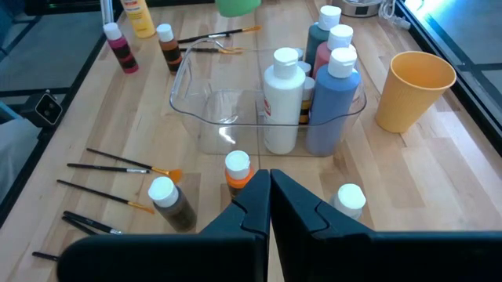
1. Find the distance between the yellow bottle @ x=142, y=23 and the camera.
59.7 centimetres
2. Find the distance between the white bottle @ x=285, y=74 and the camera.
28.0 centimetres
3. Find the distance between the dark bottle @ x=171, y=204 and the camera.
26.7 centimetres
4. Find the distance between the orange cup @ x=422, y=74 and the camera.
37.4 centimetres
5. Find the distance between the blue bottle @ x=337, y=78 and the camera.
28.0 centimetres
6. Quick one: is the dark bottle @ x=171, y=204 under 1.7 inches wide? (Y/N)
Y
